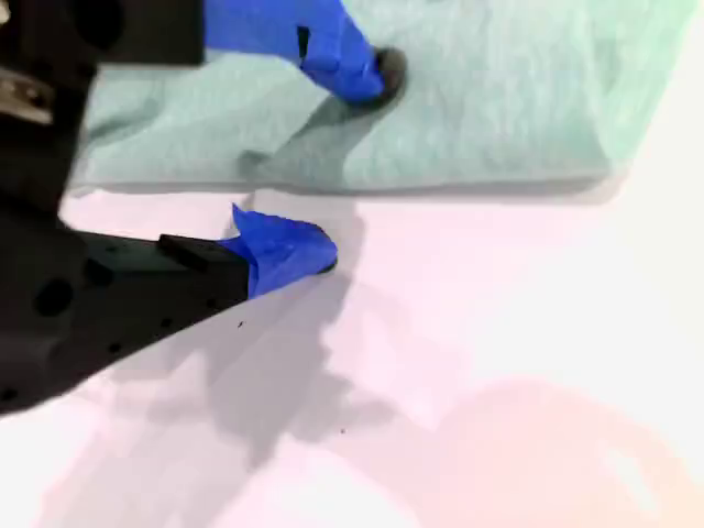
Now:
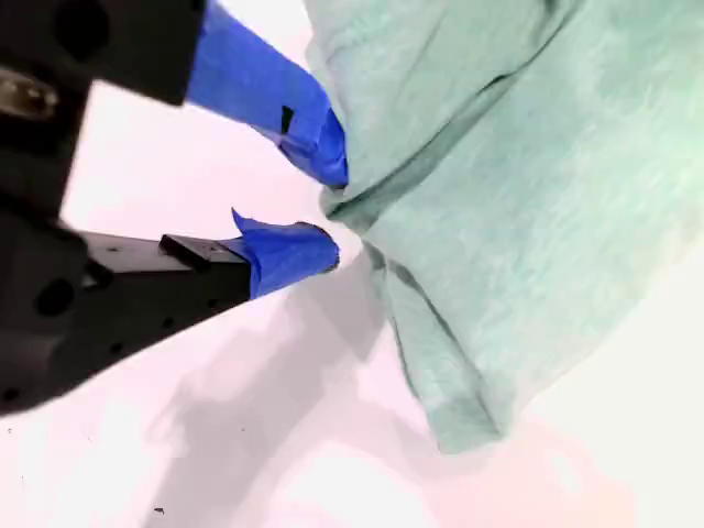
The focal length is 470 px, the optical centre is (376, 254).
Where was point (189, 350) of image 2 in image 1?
out of view
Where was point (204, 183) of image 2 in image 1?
out of view
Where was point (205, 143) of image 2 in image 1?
out of view
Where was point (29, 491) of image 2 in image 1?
out of view
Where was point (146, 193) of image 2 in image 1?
out of view
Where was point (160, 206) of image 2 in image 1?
out of view
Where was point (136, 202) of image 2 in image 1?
out of view
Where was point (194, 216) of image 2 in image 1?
out of view
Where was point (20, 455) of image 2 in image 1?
out of view
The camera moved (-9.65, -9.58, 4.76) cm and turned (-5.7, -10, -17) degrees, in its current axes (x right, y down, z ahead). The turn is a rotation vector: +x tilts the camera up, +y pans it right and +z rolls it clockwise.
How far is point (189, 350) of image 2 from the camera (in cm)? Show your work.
In image 1: out of view, so can't triangulate
Estimated depth ≈ 22.3 cm
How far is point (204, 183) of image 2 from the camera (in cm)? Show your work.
In image 1: out of view, so can't triangulate
Estimated depth ≈ 25.2 cm
